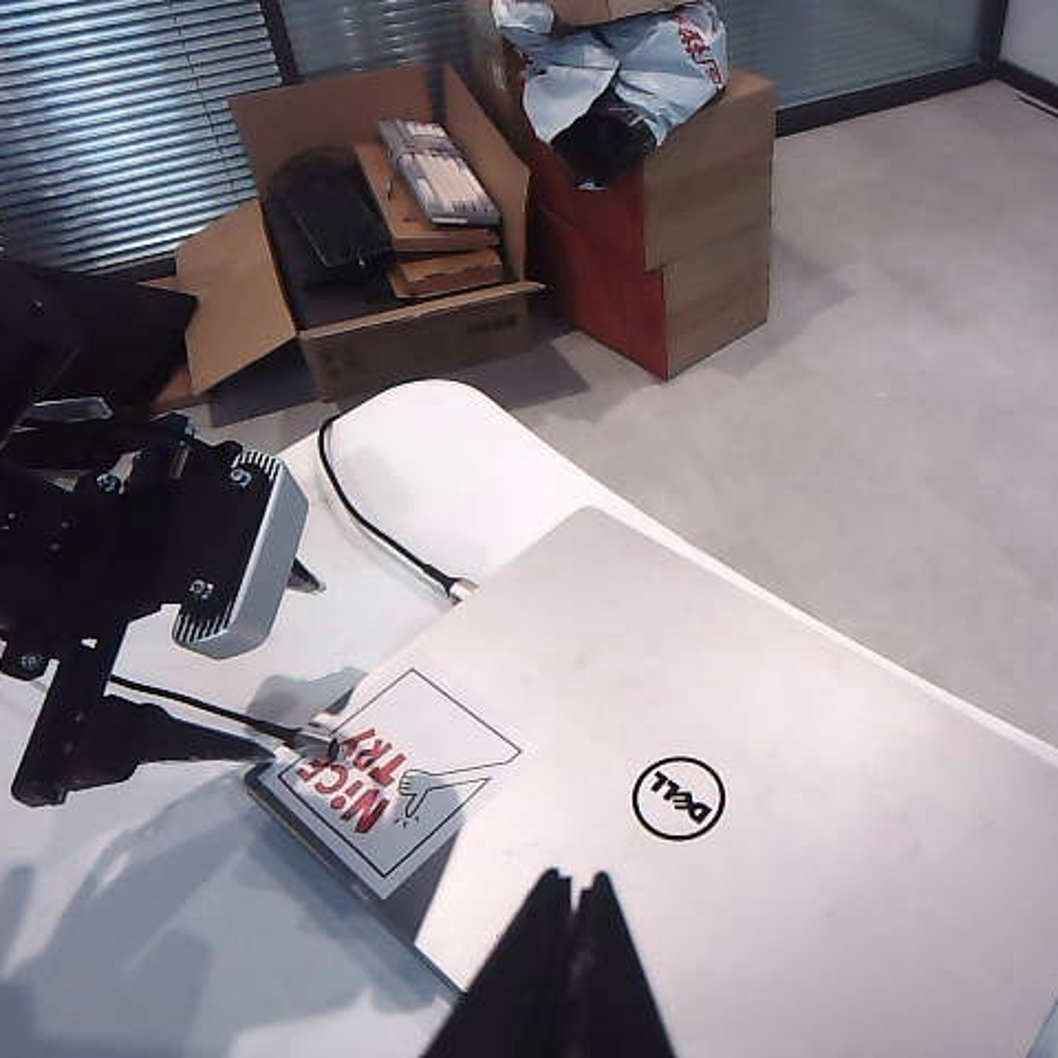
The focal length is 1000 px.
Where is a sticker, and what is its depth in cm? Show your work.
Position in the image: (419, 761)
Opposite edges: (324, 840), (461, 703)
Size in the image = √((461 - 324)² + (840 - 703)²) = 194 px
Real size ≈ 8.3 cm
Depth = focal length · real size / size in the image = 1000 · 8.3 / 194 = 42.8 cm
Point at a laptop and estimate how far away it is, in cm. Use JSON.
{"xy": [849, 871], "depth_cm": 40.9}
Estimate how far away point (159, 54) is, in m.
1.882
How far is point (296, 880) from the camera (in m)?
0.435
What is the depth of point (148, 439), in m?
0.441
